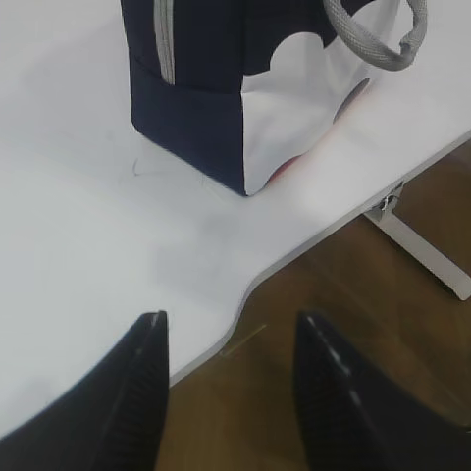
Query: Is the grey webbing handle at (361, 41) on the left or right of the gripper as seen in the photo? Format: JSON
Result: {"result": "right"}
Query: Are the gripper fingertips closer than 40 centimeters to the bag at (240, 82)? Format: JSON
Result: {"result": true}
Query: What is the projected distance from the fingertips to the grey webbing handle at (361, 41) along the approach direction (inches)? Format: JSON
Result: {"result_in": 9.6}
